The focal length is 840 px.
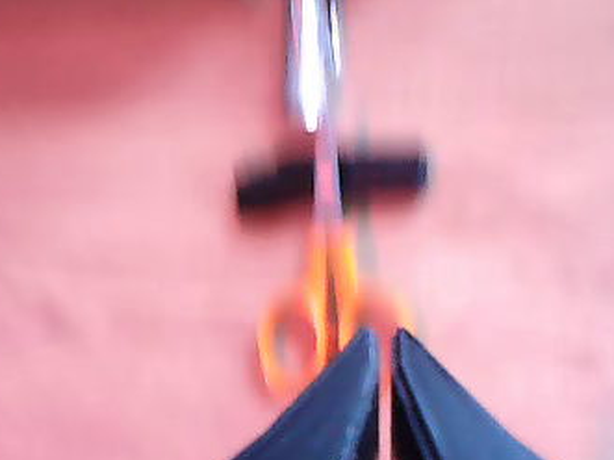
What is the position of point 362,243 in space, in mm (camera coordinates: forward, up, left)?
(284, -5, -19)

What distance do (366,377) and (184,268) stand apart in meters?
0.208

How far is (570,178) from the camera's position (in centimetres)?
25.8

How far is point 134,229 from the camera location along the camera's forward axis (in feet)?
1.076

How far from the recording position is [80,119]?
0.355 meters

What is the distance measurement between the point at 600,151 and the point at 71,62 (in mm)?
227

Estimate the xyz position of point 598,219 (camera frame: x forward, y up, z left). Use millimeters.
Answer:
(251, 3, -88)

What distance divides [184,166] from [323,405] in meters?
0.230

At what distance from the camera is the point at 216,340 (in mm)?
300

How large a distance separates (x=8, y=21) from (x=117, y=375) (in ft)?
0.590

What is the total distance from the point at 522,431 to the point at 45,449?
17.3 cm

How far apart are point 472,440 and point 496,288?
0.171 m

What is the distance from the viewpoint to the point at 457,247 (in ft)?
0.882

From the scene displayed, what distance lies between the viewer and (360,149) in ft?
0.952

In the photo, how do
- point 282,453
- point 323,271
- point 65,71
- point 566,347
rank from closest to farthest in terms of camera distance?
point 282,453, point 566,347, point 323,271, point 65,71

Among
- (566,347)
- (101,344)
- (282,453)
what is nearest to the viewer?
(282,453)

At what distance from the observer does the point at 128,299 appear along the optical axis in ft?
1.050

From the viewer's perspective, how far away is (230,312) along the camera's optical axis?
0.300m

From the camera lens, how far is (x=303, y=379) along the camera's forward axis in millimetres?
281

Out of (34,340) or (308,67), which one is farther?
(34,340)

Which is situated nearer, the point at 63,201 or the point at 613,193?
the point at 613,193

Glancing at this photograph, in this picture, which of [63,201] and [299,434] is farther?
[63,201]

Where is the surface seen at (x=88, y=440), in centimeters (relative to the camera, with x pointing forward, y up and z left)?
(31.2, -7.4, 7.7)
